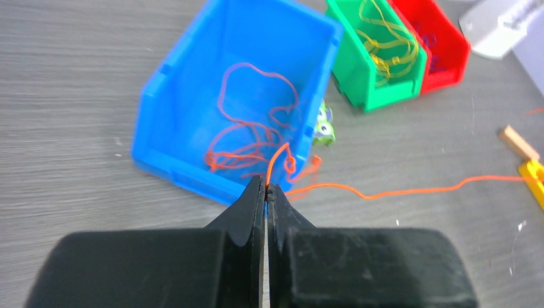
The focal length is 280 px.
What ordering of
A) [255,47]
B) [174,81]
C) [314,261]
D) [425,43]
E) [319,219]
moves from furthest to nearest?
[425,43] > [255,47] > [319,219] > [174,81] > [314,261]

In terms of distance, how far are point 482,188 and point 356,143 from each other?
0.231 meters

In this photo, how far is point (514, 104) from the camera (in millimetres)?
575

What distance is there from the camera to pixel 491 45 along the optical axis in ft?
1.971

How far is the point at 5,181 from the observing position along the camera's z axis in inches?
10.61

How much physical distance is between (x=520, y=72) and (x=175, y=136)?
2.548ft

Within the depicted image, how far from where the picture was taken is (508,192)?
0.458 meters

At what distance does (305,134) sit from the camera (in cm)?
26.1

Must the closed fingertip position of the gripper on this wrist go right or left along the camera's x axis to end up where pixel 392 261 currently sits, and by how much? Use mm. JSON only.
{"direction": "right", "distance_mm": 17}

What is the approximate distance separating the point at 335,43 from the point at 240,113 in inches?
5.80

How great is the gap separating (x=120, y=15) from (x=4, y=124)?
0.679 feet

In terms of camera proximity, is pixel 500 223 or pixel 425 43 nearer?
pixel 500 223

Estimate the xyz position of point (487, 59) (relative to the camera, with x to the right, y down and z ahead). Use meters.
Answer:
(0.488, -0.216, 0.622)

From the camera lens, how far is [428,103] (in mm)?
498

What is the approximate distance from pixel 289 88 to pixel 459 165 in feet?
1.012

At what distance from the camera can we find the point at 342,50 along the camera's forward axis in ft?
1.375

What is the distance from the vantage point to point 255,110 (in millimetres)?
382

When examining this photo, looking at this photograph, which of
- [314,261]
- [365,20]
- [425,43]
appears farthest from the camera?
[425,43]

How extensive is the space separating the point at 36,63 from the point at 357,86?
1.373 ft

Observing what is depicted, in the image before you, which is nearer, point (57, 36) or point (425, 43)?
point (57, 36)

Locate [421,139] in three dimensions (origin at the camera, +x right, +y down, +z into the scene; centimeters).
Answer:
(24.5, -2.5, 45.3)

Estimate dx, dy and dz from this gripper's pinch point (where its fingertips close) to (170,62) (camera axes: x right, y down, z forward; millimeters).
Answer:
(-88, -101, 98)

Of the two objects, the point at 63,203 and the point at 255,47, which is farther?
the point at 255,47

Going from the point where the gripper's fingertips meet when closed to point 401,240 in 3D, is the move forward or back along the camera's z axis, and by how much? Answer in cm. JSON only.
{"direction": "back", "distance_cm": 11.5}

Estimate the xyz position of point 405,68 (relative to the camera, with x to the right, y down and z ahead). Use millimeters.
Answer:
(216, -139, 446)

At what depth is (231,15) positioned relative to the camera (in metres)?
0.352

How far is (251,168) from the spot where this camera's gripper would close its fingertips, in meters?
0.195
